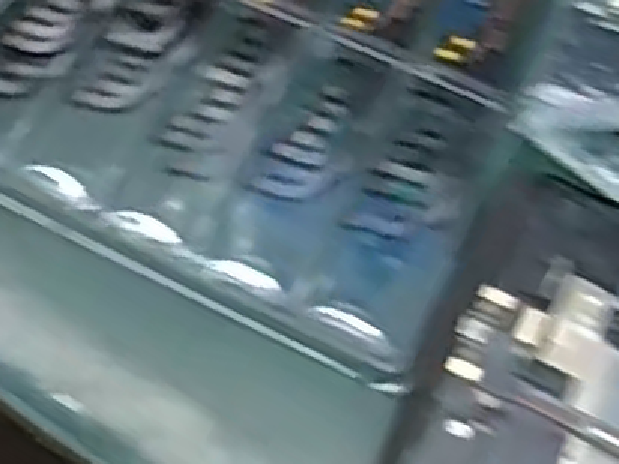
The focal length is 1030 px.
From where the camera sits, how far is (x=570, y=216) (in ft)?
1.315

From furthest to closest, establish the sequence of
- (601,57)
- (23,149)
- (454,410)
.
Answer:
1. (601,57)
2. (23,149)
3. (454,410)

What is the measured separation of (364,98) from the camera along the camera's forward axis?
44.0cm

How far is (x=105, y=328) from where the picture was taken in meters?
0.377

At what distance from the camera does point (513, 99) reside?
0.446 m

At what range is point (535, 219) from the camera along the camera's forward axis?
39.6 cm

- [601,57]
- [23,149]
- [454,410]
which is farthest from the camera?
[601,57]

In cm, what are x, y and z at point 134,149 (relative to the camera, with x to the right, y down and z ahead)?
(-7.1, -3.3, 41.1)

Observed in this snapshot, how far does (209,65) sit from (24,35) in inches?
3.14

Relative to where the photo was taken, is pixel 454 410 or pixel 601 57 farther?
pixel 601 57

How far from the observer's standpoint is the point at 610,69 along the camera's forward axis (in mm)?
463

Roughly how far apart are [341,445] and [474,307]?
67 mm

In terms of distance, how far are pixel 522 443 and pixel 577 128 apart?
0.140 metres

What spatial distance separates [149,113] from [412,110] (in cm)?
10.9

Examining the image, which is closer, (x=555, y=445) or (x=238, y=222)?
(x=555, y=445)

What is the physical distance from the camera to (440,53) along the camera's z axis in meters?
0.456

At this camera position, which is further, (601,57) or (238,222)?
(601,57)

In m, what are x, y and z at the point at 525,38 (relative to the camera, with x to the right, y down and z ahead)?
(0.092, -0.085, 0.466)

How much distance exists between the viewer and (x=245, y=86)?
43.2cm

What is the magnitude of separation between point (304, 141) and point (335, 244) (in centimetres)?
4.7

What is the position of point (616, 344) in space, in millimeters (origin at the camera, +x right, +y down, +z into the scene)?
(104, 38, 385)

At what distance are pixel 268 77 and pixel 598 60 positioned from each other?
14.2 centimetres

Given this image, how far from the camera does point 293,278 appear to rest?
15.52 inches
